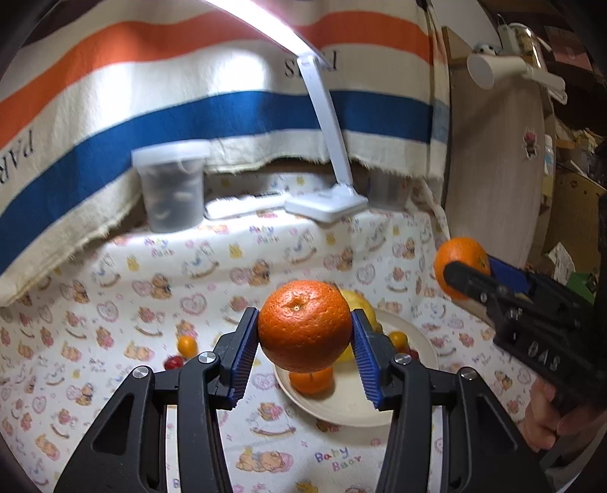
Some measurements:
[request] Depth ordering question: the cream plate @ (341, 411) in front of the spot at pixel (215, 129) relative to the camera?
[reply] Yep
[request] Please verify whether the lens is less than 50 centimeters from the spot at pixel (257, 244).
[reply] Yep
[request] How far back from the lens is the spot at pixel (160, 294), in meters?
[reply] 0.253 meters
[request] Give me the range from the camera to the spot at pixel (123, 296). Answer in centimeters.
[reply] 23.3 centimeters
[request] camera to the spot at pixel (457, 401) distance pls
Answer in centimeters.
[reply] 5.4 centimeters
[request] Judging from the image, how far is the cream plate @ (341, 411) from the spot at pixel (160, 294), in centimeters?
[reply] 25.0 centimeters
